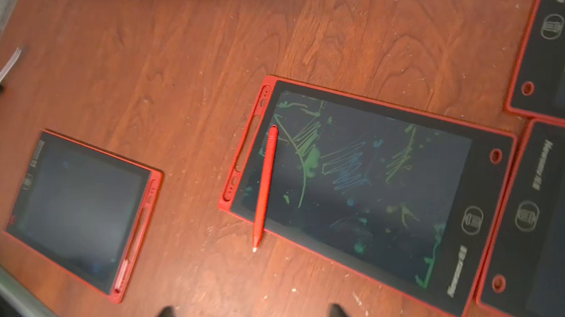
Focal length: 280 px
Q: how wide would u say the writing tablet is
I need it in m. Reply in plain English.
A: That'd be about 0.142m.
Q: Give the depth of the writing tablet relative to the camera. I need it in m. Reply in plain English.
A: 0.250m.
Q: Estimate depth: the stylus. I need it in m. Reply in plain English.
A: Maybe 0.276m.
